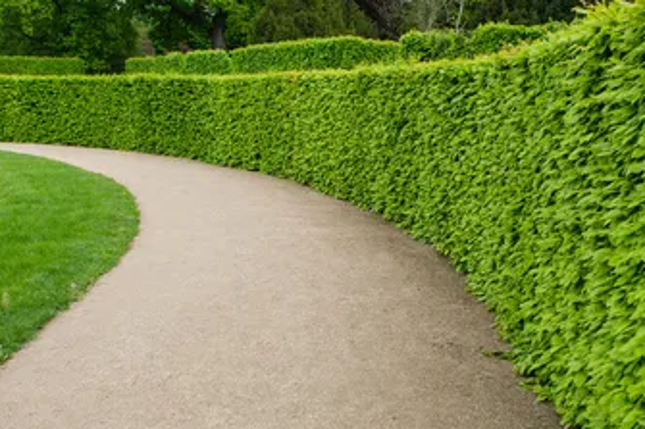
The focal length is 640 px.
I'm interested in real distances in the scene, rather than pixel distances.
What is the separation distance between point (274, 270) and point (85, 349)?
2594mm

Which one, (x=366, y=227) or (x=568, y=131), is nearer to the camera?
(x=568, y=131)

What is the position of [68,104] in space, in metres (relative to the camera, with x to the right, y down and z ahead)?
(-8.04, -3.44, 22.10)

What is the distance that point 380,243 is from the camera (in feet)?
29.0

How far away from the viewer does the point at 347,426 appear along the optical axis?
4.26 m

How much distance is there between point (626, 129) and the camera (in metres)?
3.25

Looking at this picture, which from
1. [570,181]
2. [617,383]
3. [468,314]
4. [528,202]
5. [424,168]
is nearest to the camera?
[617,383]

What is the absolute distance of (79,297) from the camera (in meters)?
7.08

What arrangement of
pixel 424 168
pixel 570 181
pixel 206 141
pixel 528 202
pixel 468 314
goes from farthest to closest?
pixel 206 141
pixel 424 168
pixel 468 314
pixel 528 202
pixel 570 181

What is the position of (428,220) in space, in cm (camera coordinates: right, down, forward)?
(141, 8, 845)

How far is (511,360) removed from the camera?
5.17 m

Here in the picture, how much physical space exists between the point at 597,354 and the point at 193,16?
152 ft

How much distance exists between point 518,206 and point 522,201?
11 centimetres

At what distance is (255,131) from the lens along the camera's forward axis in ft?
51.1

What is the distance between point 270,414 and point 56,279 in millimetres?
3946

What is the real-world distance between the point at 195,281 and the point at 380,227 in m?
3.25

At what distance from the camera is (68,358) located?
5559 millimetres

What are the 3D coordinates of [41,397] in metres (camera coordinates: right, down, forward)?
(-2.06, 1.36, 4.91)

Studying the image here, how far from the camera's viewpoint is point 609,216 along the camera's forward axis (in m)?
3.34

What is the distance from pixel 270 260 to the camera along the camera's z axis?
27.0 feet

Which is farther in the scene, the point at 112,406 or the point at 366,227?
the point at 366,227

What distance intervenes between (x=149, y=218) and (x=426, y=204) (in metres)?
4.85

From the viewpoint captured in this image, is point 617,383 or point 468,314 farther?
point 468,314
